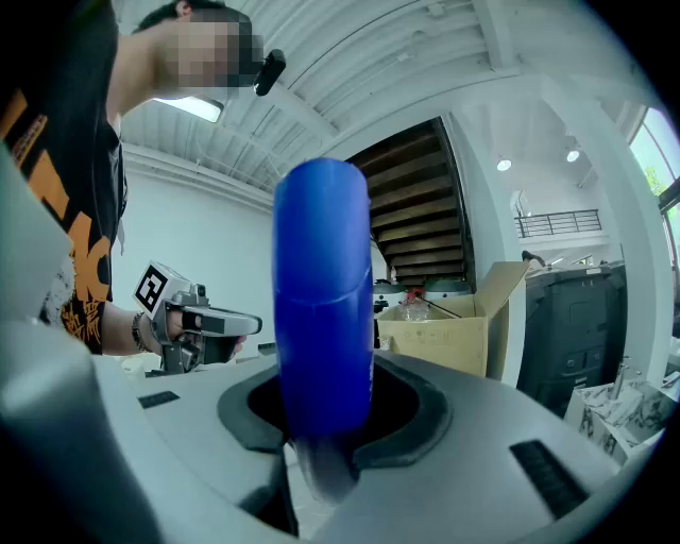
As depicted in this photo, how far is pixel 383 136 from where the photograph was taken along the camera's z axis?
49.12 inches

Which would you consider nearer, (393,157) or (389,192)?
(393,157)

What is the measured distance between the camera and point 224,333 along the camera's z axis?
0.175 metres

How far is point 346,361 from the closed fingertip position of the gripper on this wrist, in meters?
0.052

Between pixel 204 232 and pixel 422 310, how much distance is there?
8.868 feet

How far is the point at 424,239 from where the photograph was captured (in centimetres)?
223.0

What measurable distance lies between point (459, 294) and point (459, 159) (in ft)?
5.172

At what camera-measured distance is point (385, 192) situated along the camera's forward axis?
77.35 inches

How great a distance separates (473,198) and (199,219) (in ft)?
11.075

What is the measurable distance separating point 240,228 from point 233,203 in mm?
435

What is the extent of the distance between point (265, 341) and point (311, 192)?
9.270ft

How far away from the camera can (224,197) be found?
6.736 feet

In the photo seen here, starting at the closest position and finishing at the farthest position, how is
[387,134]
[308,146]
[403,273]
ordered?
[387,134] → [308,146] → [403,273]

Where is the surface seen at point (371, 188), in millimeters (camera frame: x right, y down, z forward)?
(417, -1033, 1904)

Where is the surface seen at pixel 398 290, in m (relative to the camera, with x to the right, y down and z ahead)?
(0.701, 0.248, 1.792)

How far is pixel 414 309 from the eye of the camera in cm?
102.4

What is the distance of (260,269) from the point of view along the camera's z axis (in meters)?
2.459

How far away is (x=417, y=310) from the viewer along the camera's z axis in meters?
1.013

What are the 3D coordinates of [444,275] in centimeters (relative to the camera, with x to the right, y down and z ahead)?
(180.6, 11.0, 244.7)

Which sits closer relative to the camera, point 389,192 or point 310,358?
point 310,358

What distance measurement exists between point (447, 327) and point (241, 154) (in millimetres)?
2707

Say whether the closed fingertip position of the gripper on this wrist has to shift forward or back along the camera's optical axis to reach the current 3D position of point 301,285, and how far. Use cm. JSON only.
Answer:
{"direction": "back", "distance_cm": 4.8}

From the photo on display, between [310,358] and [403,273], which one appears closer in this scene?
[310,358]

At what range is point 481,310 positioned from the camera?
25.93 inches

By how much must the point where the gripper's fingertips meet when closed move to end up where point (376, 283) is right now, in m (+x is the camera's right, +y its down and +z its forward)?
(0.491, 0.124, 1.905)

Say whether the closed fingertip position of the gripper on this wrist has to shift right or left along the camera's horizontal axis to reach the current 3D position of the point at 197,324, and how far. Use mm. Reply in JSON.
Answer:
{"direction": "left", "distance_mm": 179}

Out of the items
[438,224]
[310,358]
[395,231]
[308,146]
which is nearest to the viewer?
[310,358]
